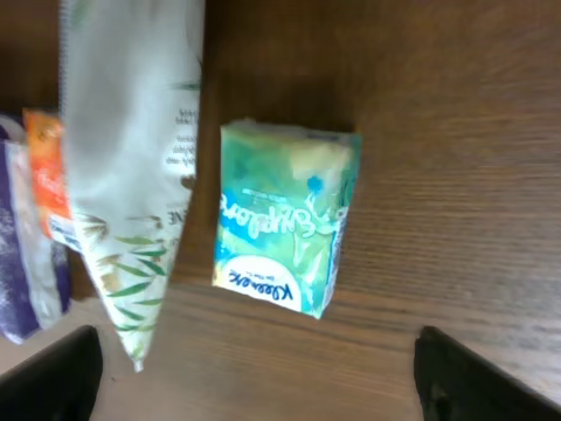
> As seen in the photo, which lies farther from the camera: the surface at (505, 232) or the surface at (185, 274)?
It would be the surface at (185, 274).
> Checking: how far is the surface at (207, 354) from my camera right now? Report lengths in cm.
The depth is 23.3 centimetres.
> Find the depth of the surface at (54, 219). Report lengths in cm.
About 20.5 centimetres.
> Does the camera see the surface at (41, 177) from a shorter distance than the surface at (472, 112)?
no
> What's the distance between the surface at (380, 338) and the surface at (207, 354)? Report lengths in cm.
~10.8 centimetres
> Compute the depth of the surface at (380, 338) in camera coordinates. Report lengths in cm.
Looks like 18.8 centimetres.
